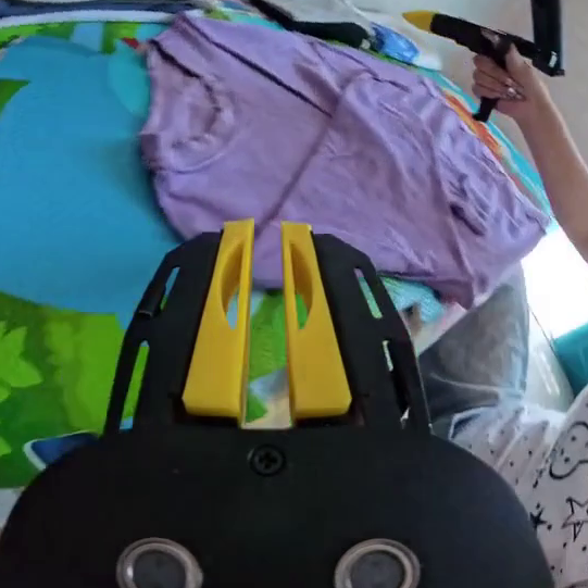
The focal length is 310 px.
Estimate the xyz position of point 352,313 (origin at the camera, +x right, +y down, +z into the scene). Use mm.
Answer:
(16, 6, 86)

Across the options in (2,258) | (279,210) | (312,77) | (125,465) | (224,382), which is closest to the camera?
(125,465)

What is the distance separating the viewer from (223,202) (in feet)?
0.725

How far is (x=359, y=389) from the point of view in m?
0.071

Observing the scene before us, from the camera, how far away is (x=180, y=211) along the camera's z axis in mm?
206

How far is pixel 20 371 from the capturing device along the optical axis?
0.427 ft

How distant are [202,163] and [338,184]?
0.131 meters

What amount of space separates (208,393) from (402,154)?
0.355 metres

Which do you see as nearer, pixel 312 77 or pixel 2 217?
pixel 2 217

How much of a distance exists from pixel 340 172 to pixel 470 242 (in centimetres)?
18.1

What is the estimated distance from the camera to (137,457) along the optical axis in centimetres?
5.1

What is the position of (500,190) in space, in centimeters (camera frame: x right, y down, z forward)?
(34.6, -15.0, 42.2)

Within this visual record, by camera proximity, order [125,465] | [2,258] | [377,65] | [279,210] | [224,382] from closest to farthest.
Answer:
[125,465] → [224,382] → [2,258] → [279,210] → [377,65]

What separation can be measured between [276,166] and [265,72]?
0.163 meters

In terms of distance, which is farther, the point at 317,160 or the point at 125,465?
the point at 317,160

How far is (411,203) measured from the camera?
0.991ft

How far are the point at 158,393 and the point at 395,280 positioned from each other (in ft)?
0.815

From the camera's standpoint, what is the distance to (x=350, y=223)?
0.264m

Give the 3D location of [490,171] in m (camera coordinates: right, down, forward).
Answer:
(0.339, -0.188, 0.429)

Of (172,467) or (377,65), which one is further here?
(377,65)

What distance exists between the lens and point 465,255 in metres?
0.311

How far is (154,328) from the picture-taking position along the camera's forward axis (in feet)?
0.258

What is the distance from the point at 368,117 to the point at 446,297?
0.231 m
